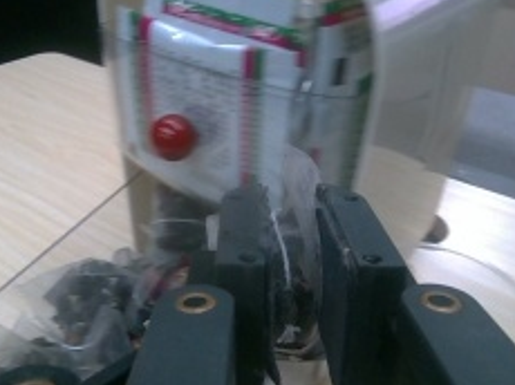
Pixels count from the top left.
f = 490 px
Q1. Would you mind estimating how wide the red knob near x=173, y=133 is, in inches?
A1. 0.6 inches

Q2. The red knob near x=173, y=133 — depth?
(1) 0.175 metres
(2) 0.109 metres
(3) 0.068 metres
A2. (1)

